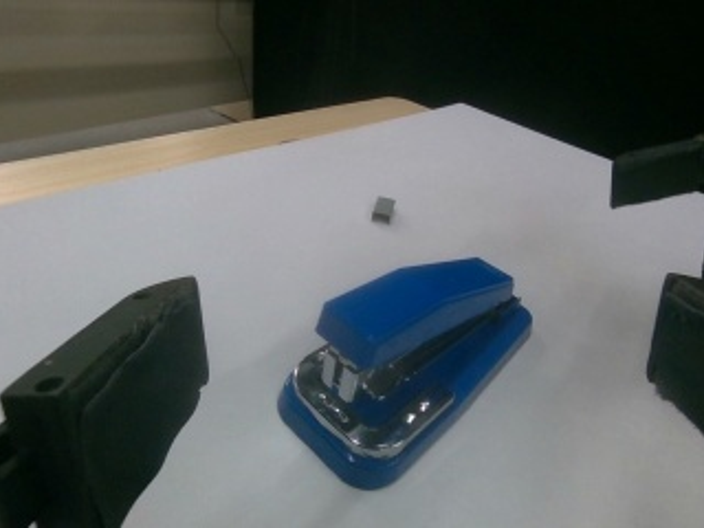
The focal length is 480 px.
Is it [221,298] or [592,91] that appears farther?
[592,91]

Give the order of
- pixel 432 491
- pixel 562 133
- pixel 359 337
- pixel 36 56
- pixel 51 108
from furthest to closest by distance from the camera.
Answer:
pixel 51 108 → pixel 36 56 → pixel 562 133 → pixel 432 491 → pixel 359 337

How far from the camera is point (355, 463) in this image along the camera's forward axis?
16.6 cm

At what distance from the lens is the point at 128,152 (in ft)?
1.322

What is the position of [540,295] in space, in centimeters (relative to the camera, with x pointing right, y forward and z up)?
(11.2, 27.9, -1.9)

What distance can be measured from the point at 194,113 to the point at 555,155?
1436 millimetres

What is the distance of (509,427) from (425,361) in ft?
0.159

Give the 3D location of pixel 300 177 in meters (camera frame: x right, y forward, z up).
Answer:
(-0.039, 0.364, 0.066)

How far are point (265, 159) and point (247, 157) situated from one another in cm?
1.4

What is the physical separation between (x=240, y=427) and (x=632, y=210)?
378 millimetres

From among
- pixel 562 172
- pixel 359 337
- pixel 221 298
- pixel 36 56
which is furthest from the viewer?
pixel 36 56

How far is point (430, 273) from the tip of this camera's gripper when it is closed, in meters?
0.080

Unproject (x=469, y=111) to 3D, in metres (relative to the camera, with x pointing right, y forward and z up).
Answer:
(0.144, 0.576, 0.187)

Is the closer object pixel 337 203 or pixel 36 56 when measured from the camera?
pixel 337 203

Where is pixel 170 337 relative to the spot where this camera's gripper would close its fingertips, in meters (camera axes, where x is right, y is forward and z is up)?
(-0.044, -0.038, -0.004)

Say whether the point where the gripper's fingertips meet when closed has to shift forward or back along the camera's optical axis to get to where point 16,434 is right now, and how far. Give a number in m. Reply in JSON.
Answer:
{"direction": "back", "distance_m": 0.058}

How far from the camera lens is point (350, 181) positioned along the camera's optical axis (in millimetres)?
370

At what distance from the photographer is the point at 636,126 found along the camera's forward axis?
697 mm

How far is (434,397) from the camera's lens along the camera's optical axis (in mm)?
186

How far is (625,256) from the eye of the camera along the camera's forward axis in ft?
1.089

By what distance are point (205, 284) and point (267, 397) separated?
0.258 feet

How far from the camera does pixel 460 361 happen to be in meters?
0.208

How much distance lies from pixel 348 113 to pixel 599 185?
0.290 m

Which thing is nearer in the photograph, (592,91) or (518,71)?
(592,91)

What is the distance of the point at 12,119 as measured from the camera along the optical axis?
4.149 feet

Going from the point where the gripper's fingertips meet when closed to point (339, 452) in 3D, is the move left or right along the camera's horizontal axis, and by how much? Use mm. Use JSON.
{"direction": "left", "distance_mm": 20}

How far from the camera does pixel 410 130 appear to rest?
1.589ft
